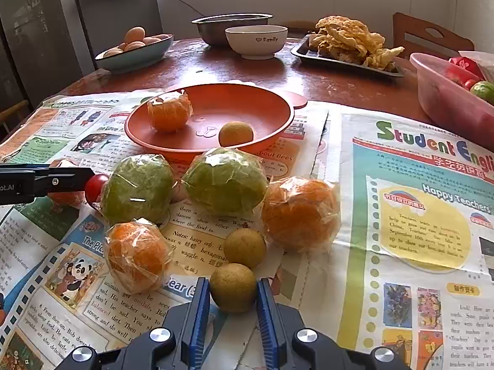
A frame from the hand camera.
Seen from the camera, of the newspaper seen at 40,294 and the small brown round fruit seen at 231,282 the further one is the newspaper.
To fit around the small brown round fruit seen at 231,282, the fingers should spread 2.1 centimetres.
As far as I can tell, the orange plate is 25.8 centimetres from the camera.
A string stretched from the newspaper seen at 40,294 to the small brown round fruit seen at 231,282 would measure 13.6 centimetres.
